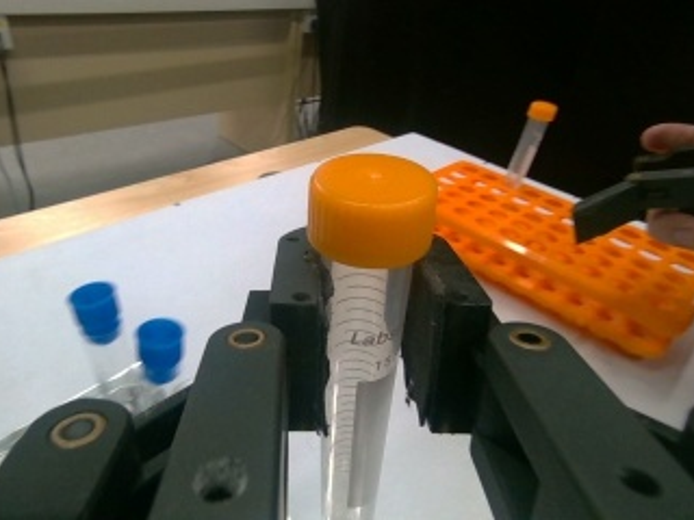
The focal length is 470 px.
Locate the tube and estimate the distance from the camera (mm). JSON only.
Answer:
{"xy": [361, 367], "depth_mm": 96}

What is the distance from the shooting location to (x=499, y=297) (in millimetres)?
404

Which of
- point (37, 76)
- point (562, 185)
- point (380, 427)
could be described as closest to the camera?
point (380, 427)

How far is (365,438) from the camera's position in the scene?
0.357ft

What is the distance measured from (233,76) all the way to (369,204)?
1.82 m

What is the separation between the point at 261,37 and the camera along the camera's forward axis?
1.72 m

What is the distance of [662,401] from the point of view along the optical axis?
33.2 centimetres

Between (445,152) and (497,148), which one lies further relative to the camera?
(497,148)

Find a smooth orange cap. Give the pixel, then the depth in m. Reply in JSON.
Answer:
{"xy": [371, 209], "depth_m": 0.079}

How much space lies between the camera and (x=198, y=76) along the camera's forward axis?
1.63 meters

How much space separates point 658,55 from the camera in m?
0.96

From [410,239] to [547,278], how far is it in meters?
0.34

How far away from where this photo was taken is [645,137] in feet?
0.97

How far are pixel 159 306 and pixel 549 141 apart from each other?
3.598 ft

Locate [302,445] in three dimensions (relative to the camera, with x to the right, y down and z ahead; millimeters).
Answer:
(-25, 105, 266)

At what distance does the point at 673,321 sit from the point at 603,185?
0.90 m

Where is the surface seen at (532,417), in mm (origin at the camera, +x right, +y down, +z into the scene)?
(23, 20, 60)

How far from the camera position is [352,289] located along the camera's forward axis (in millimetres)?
88

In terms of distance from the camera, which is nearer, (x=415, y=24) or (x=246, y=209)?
(x=246, y=209)
